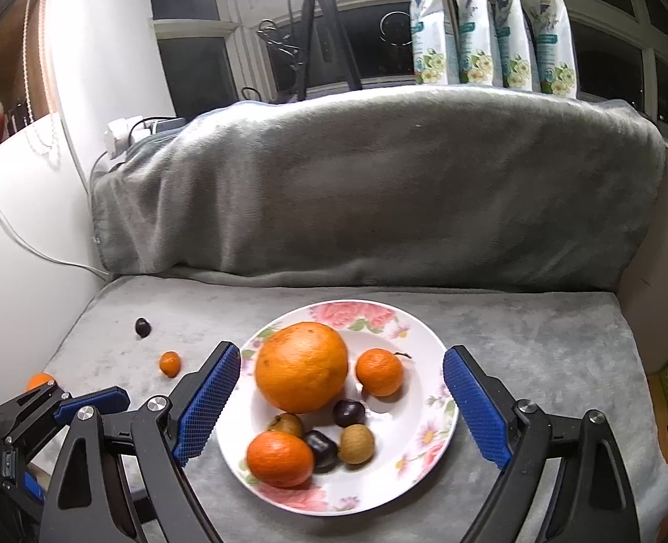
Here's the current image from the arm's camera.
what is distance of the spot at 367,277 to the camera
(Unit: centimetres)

The depth is 30.5 centimetres.

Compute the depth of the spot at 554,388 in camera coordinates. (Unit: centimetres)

15.6 centimetres.

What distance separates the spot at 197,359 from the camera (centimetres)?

Somewhere near 26.4 centimetres.

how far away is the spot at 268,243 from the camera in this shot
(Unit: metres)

Close to 0.305 metres.

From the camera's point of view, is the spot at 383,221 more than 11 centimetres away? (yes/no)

yes

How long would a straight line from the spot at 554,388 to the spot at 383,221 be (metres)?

Just about 0.215 metres.

